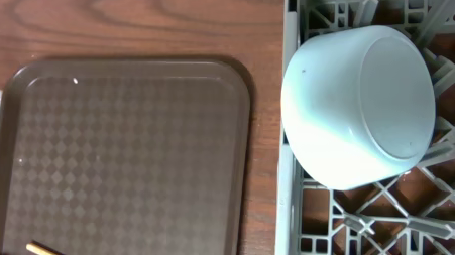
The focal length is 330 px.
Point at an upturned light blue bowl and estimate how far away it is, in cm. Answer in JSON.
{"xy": [359, 103], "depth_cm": 19.7}
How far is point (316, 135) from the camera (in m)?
0.210
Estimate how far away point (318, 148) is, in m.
0.213
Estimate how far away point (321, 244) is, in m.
0.301
